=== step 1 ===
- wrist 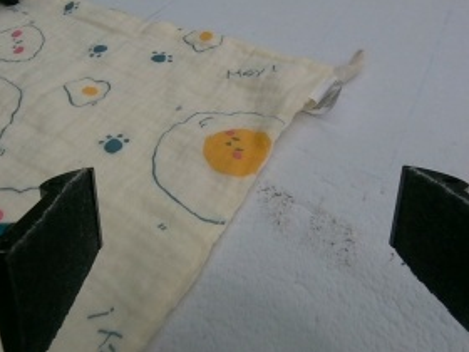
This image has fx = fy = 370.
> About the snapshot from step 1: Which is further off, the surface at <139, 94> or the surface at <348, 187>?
the surface at <139, 94>
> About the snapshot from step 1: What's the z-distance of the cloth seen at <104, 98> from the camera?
221 mm
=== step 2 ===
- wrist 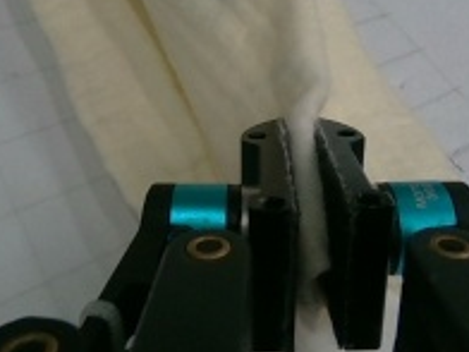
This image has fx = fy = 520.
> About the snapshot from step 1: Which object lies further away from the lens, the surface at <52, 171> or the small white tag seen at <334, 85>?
the small white tag seen at <334, 85>
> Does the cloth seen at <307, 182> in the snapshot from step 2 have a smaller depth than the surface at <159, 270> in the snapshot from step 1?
yep
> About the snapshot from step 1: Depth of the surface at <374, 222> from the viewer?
166 mm
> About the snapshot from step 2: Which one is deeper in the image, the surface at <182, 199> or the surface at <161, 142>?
the surface at <161, 142>
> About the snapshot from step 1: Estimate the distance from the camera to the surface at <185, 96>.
223 mm
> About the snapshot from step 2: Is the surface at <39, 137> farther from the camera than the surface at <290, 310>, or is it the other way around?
the surface at <39, 137>
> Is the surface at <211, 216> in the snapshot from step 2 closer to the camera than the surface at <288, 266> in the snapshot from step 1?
yep
